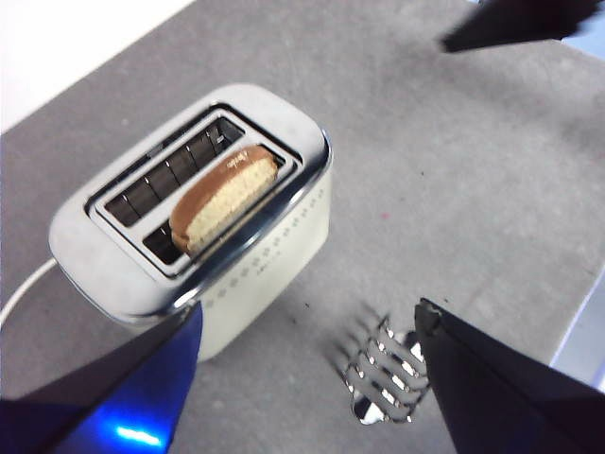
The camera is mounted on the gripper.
1. What's the approach distance from the fingertips to the bread? (Unit: cm) Tell me briefly.
21.1 cm along the approach axis.
2. Please check if the fingers are aligned to the bread within 3.6 cm. True or false?
false
